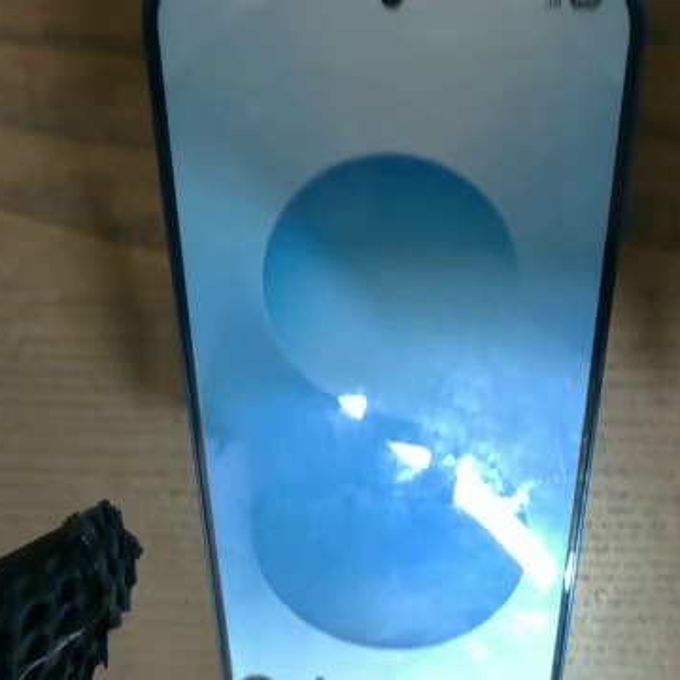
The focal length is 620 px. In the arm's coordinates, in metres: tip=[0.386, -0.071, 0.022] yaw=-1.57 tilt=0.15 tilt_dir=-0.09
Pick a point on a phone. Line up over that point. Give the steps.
Phone: at (395, 284)
Going straight down, the gripper lands at: (409, 483)
Gap right in the image ≈ -0.003 m
Gap up in the image ≈ 0.039 m
Image right, in the arm's axes = (cos(yaw), sin(yaw)) = (cos(-1.57), sin(-1.57)) = (0.001, -1.000)
Image up, in the arm's axes = (-sin(yaw), cos(yaw)) = (1.000, 0.001)
Move = gap right * image right + gap up * image up = -0.003 * (0.001, -1.000) + 0.039 * (1.000, 0.001) = (0.039, 0.003) m
Target = tip + move = (0.386, -0.071) + (0.039, 0.003) = (0.425, -0.068) m
Distance to move = sqrt(0.039^2 + 0.003^2) = 0.039 m
Lined up already (within 0.02 m)? 0.039 >= 0.02, so no
